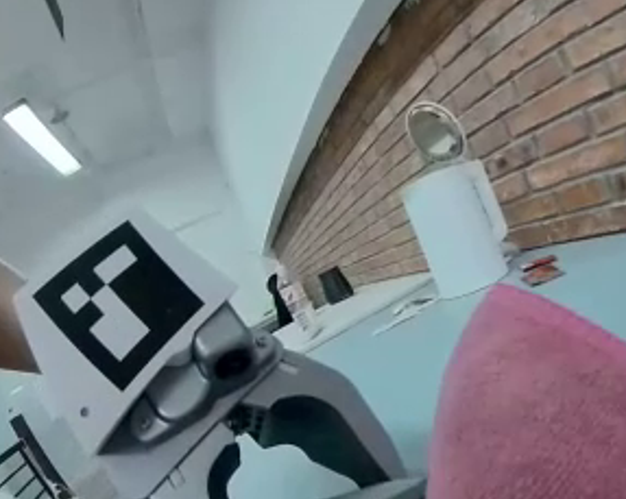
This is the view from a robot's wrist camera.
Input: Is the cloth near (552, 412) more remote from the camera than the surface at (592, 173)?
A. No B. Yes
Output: A
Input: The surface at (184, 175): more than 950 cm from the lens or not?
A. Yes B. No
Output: B
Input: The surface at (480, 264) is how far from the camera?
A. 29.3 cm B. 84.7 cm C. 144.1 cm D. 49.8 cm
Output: D
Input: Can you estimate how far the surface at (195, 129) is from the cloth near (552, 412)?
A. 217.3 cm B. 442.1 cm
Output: B
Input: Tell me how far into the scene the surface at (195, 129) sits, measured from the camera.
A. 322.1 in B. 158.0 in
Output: B
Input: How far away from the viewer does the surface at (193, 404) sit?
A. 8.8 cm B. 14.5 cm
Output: B
